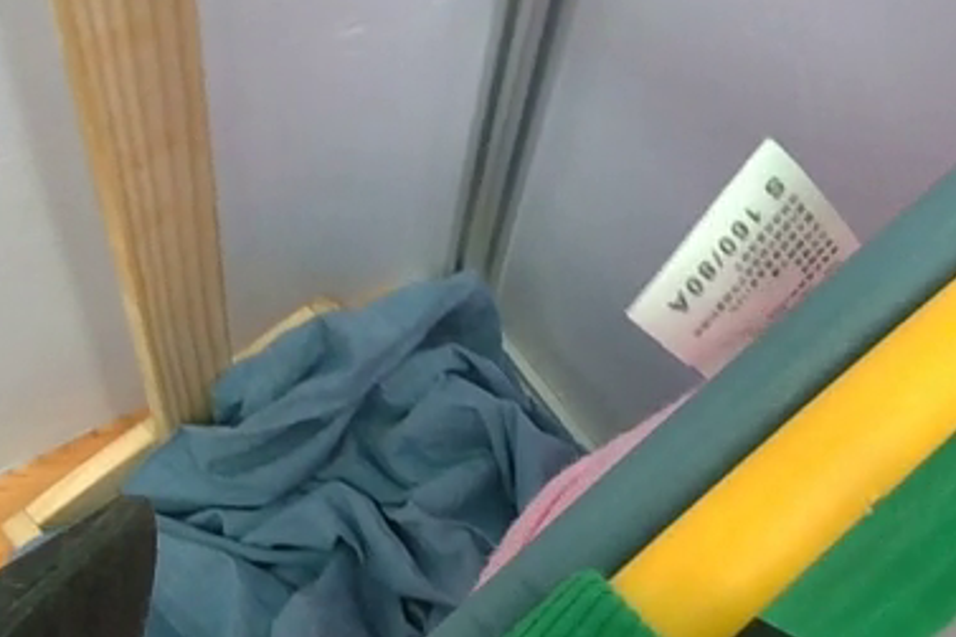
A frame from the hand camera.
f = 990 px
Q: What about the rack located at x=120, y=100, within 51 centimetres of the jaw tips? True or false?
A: True
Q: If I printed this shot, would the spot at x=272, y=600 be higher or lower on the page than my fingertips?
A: Lower
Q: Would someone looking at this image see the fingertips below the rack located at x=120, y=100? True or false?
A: True
